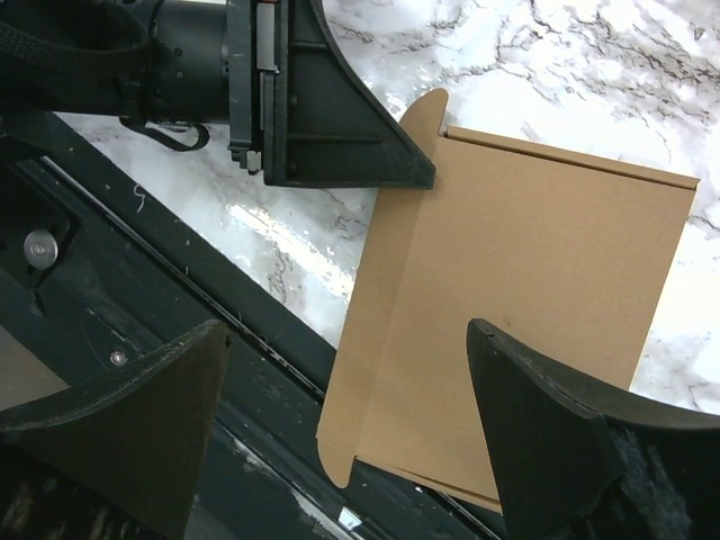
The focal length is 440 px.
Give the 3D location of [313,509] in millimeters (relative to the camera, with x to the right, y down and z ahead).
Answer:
(-35, 166, 308)

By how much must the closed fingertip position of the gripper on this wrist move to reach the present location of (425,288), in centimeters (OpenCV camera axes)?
(4.1, -1.0, 10.1)

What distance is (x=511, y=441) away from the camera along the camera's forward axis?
10.7 cm

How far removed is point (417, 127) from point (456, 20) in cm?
7.6

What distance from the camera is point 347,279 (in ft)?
0.96

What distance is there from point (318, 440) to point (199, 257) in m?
0.15

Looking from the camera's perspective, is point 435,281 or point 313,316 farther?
point 313,316

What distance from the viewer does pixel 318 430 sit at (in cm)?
27.4

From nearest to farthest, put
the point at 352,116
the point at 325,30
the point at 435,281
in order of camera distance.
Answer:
the point at 325,30 < the point at 352,116 < the point at 435,281

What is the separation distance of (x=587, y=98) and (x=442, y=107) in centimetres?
8.7

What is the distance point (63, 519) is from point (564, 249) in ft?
0.76

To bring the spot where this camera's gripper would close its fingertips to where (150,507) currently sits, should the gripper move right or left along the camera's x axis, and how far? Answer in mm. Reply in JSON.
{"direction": "left", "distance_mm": 41}

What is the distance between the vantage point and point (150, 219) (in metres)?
0.32

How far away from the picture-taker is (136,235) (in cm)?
32.3

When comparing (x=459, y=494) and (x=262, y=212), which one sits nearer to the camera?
(x=459, y=494)

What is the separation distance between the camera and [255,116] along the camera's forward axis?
207 mm

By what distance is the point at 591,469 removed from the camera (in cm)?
7.0

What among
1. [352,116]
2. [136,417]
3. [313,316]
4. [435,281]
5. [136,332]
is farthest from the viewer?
[136,332]

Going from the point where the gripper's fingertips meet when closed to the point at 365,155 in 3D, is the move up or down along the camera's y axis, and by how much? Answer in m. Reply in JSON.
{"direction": "up", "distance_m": 0.078}

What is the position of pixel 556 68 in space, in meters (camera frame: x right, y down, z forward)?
(0.113, -0.119, 0.255)

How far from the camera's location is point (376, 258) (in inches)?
10.06

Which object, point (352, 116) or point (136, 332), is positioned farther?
point (136, 332)

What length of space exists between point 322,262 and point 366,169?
3.49 inches

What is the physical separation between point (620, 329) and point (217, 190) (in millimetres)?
263

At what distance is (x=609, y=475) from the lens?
6.5cm

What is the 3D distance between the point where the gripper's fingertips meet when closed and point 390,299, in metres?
0.11

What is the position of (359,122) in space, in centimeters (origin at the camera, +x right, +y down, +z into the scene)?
(-0.2, -7.2, 21.3)
